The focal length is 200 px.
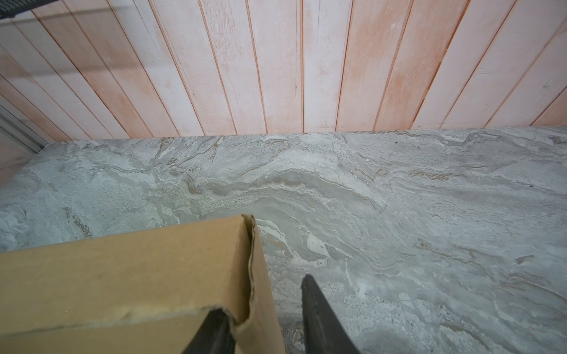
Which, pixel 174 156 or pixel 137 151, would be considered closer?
pixel 174 156

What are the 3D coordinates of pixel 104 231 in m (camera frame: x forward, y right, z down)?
(0.337, -0.279, 0.093)

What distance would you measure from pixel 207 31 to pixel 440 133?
430 mm

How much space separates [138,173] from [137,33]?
23.7cm

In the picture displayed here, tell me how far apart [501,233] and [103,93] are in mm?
695

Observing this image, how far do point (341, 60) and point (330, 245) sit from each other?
26.5 cm

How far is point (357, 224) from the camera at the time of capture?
283 mm

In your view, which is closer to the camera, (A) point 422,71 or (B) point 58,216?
(A) point 422,71

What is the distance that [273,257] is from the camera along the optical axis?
0.27 metres

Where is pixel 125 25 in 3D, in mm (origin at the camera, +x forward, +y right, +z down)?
(316, -228, -221)

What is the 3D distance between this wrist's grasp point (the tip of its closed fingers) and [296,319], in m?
0.17

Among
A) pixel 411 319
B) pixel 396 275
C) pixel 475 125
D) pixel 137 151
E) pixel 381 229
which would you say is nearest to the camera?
pixel 411 319

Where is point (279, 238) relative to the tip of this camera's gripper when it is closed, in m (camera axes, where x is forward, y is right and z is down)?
(0.193, 0.015, 0.038)

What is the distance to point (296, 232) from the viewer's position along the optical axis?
11.38 inches

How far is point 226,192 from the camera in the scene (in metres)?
0.35

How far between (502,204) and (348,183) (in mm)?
198

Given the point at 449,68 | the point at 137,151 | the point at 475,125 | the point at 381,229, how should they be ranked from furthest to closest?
1. the point at 137,151
2. the point at 475,125
3. the point at 449,68
4. the point at 381,229

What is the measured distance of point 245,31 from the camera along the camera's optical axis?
30.2cm

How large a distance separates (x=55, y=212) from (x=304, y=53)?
0.53 meters

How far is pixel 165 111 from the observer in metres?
0.42

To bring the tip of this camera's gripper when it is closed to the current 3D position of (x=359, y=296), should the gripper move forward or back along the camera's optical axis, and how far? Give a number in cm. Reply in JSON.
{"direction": "forward", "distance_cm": 13.8}

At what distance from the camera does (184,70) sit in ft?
1.17

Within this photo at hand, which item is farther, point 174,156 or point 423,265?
point 174,156

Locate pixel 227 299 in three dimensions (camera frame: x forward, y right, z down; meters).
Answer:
(0.072, -0.015, 0.043)

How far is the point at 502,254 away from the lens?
9.35 inches

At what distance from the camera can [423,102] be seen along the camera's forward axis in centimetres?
34.1

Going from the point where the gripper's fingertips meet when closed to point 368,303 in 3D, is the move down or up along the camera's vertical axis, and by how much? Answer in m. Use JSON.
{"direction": "down", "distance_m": 0.090}
